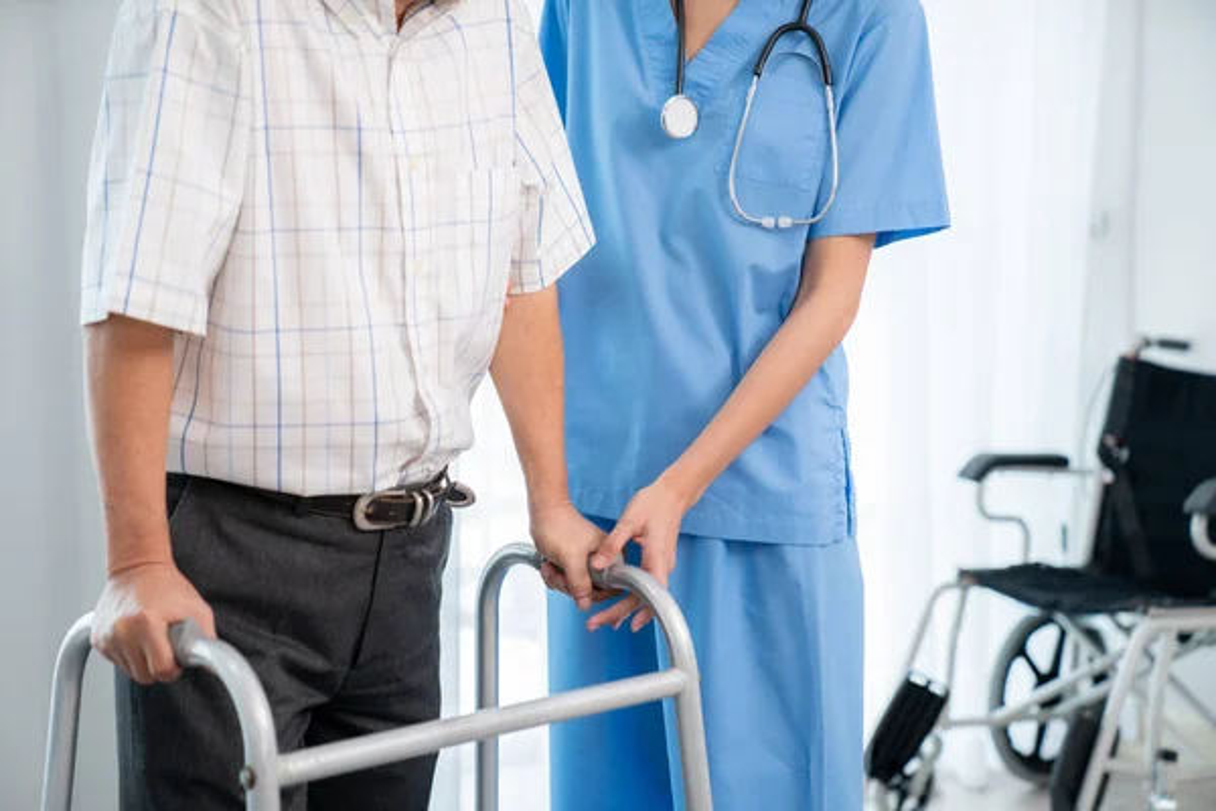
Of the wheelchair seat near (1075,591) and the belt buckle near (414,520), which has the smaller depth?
belt buckle
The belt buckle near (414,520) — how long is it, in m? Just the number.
0.08
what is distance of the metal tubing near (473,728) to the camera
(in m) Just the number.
1.80
